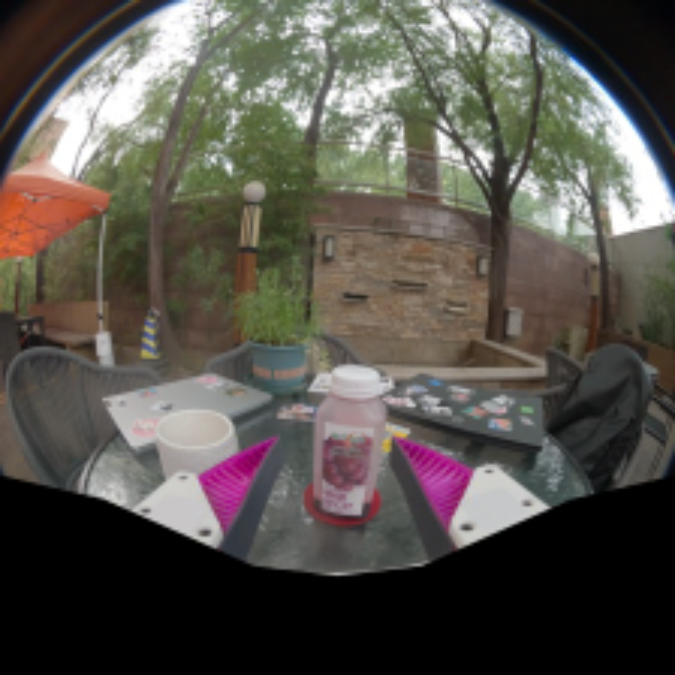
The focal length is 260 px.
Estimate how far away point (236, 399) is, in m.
0.495
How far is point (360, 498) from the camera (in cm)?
22.9
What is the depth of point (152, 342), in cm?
257.7
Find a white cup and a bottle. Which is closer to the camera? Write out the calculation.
White cup: at (209, 432), depth ≈ 27.0 cm
Bottle: at (351, 423), depth ≈ 21.8 cm
Depths: 21.8 < 27.0
Answer: bottle
